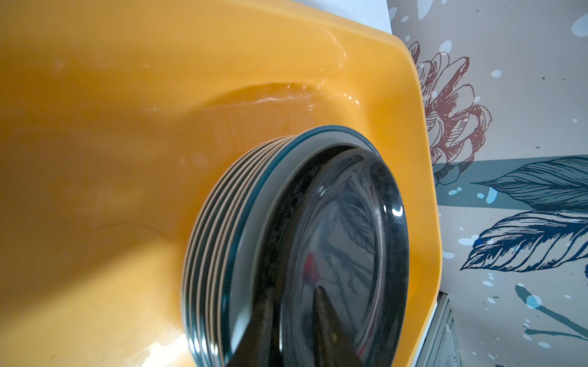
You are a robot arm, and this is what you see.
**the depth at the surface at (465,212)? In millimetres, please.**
405

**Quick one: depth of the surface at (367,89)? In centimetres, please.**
22.4

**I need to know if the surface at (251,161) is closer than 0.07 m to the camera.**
no

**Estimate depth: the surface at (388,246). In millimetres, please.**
170

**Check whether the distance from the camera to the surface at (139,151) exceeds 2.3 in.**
yes

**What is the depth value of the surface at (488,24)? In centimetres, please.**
30.3

